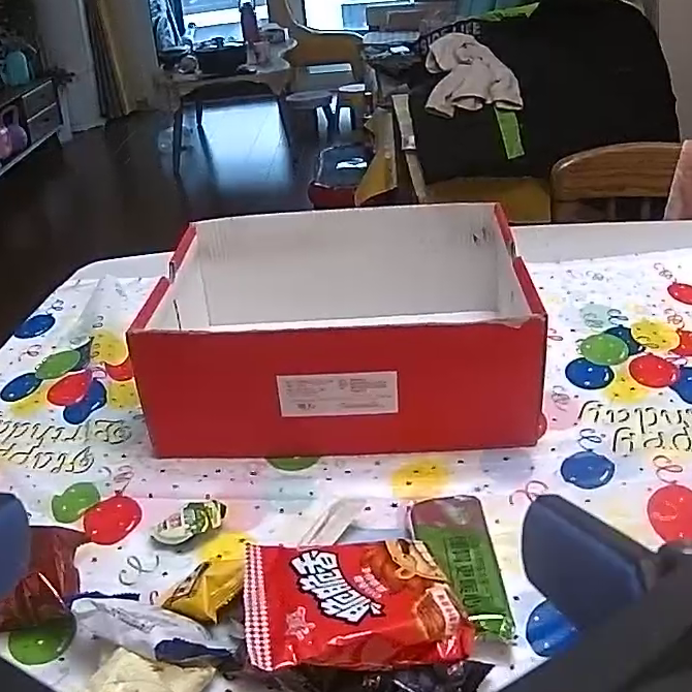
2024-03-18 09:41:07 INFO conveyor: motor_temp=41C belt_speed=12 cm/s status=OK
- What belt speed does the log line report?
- 12 cm/s
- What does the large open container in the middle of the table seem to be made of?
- cardboard
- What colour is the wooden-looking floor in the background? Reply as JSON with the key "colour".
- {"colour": "dark brown"}
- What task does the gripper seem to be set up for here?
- packing snacks into a box
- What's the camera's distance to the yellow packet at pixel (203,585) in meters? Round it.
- The yellow packet at pixel (203,585) has a depth from the camera of 0.42 m.
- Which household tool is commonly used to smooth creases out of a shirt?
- an iron
